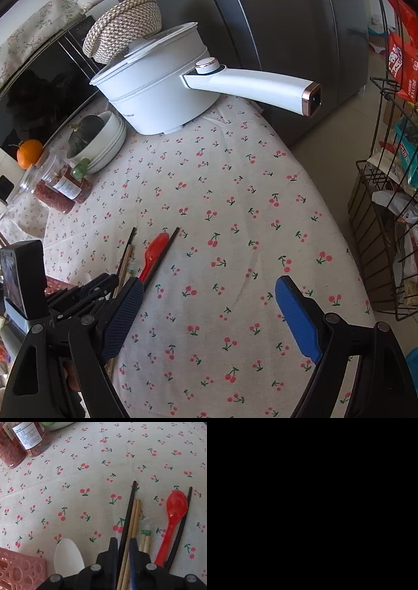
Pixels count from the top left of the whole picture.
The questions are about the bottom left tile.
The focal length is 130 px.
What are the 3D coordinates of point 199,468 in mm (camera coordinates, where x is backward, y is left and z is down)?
(-158, -147, -60)

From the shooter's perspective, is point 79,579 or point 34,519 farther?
point 34,519

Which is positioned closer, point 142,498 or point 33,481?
point 142,498

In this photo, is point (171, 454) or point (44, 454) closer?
point (171, 454)

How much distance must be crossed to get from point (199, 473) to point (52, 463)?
0.241 metres

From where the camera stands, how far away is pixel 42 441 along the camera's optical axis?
0.214m

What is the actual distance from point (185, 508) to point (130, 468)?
92 mm

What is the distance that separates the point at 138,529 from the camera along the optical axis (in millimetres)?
139

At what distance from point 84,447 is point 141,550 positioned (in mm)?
186

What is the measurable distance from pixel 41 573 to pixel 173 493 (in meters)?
0.188

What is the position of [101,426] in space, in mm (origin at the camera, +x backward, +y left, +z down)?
(-234, 10, -163)

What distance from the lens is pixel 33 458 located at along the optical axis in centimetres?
22.9

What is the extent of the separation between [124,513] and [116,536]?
0.094ft

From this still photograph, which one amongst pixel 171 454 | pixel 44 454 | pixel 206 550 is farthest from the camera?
pixel 44 454

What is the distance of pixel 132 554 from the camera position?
92 mm

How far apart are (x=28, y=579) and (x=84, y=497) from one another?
0.396 ft

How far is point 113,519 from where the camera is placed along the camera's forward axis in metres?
0.150

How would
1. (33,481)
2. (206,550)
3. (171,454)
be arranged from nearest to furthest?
(206,550)
(171,454)
(33,481)

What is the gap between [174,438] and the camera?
19.3 centimetres

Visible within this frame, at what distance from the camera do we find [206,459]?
16.3 cm

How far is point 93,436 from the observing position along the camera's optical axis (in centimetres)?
22.2

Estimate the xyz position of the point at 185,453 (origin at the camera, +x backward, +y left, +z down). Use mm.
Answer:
(-174, -133, -89)

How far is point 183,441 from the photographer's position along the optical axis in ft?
0.612
